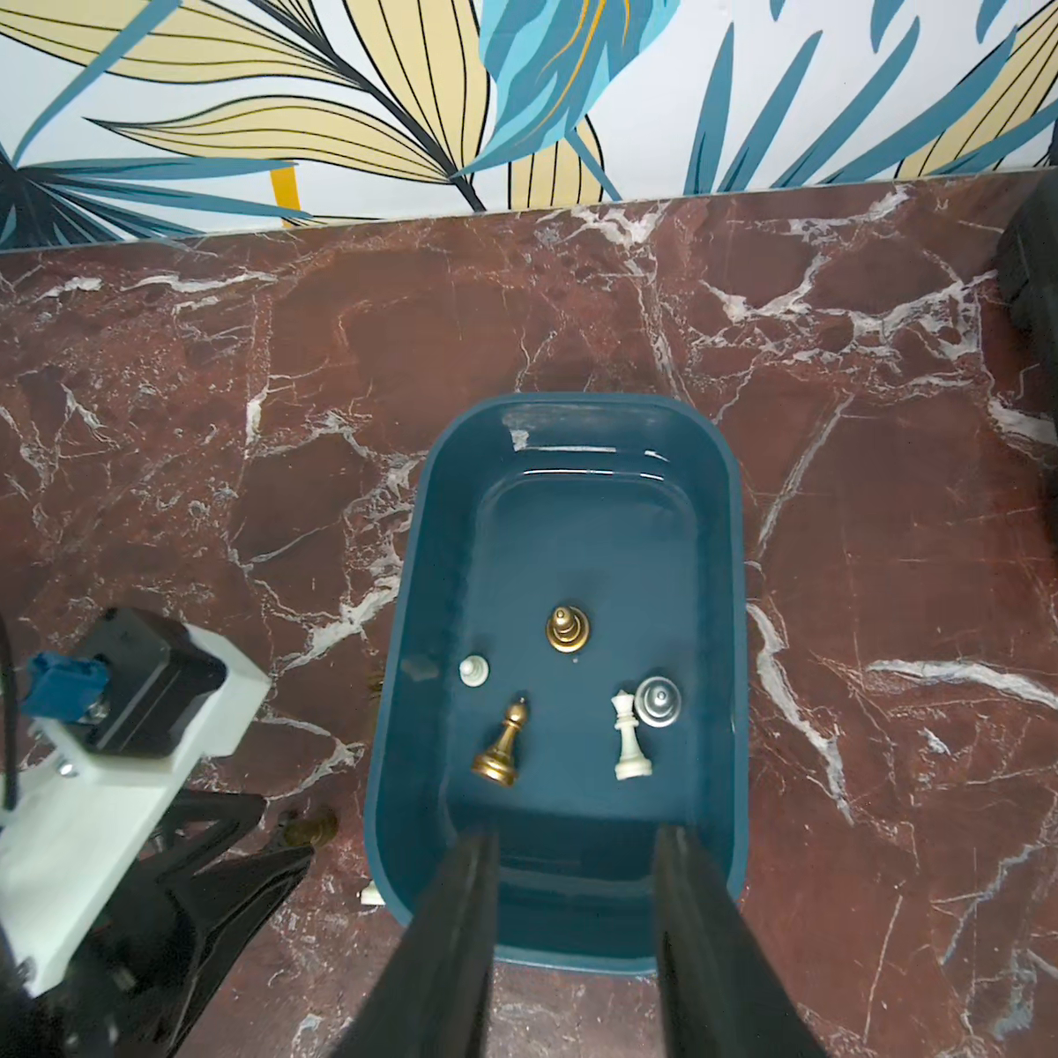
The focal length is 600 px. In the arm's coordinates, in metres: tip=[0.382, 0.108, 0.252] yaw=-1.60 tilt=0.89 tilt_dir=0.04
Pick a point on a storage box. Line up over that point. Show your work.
Storage box: pixel (591, 464)
Going straight down, the gripper lands at: (613, 823)
Error right in the picture ≈ -0.010 m
Error up in the picture ≈ 0.189 m
Picture right, in the arm's axes = (cos(yaw), sin(yaw)) = (cos(-1.60), sin(-1.60)) = (-0.029, -1.000)
Picture up, in the arm's axes = (-sin(yaw), cos(yaw)) = (1.000, -0.029)
Move = error right · picture right + error up · picture up = -0.010 · (-0.029, -1.000) + 0.189 · (1.000, -0.029) = (0.189, 0.005) m
Goal = tip + move = (0.382, 0.108) + (0.189, 0.005) = (0.571, 0.113) m
Distance to move = √(0.189² + 0.005²) = 0.189 m
Lined up already (within 0.02 m)? 0.189 ≥ 0.02, so no
